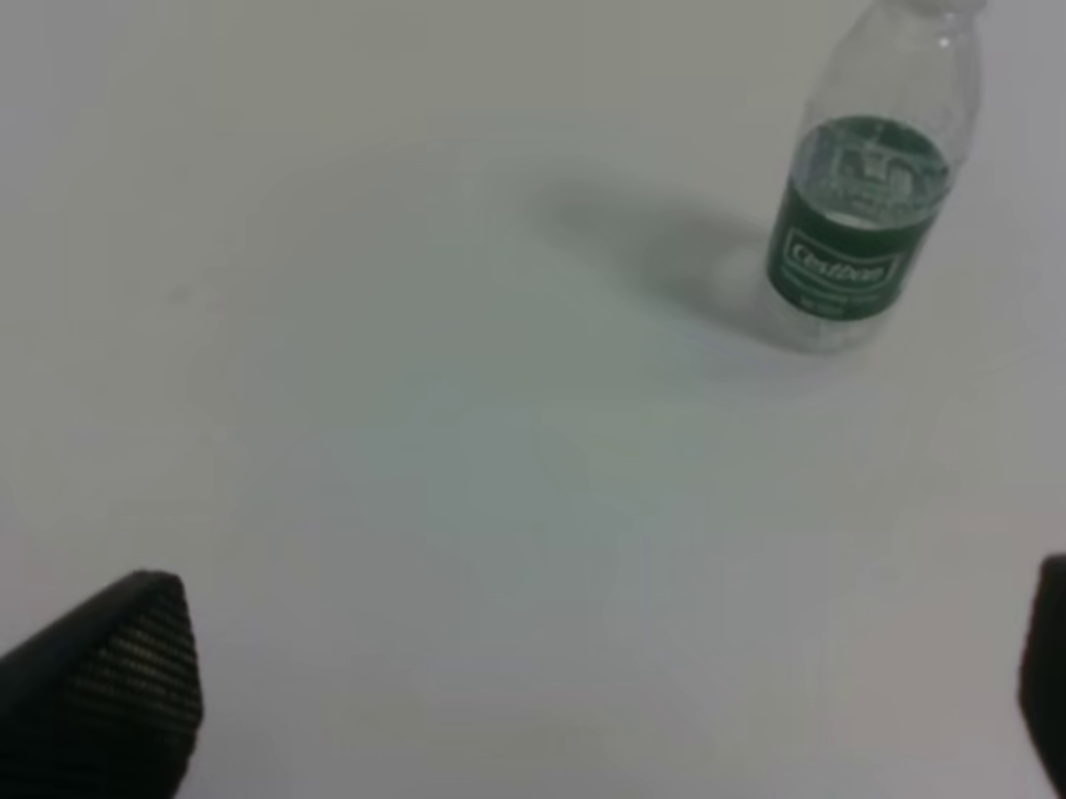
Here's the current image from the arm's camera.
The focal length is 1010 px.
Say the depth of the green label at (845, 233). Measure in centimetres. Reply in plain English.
In camera coordinates, the green label at (845, 233) has a depth of 37.0 cm.
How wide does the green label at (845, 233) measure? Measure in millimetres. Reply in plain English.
From the image, the width of the green label at (845, 233) is estimated at 53 mm.
